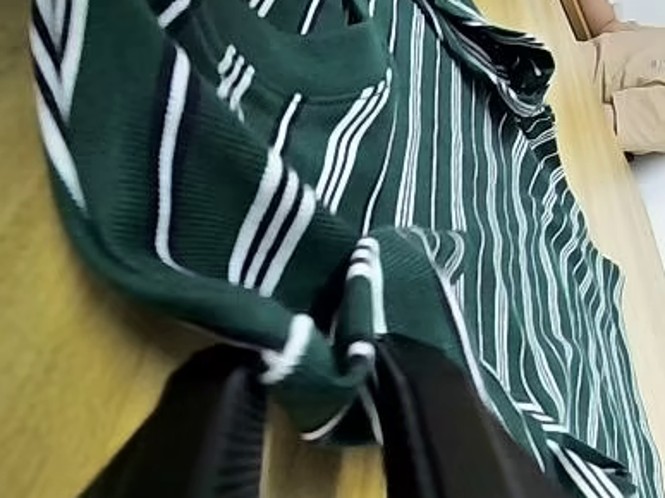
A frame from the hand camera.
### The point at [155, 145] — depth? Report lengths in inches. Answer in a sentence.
It's roughly 3.6 inches from the lens.

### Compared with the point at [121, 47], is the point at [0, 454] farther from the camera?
no

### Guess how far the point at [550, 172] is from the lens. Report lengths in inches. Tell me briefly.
13.5 inches or so.

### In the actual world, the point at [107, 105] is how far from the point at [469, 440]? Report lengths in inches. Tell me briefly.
3.0 inches or so.

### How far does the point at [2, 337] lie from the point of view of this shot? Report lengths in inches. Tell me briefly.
Somewhere near 2.8 inches.

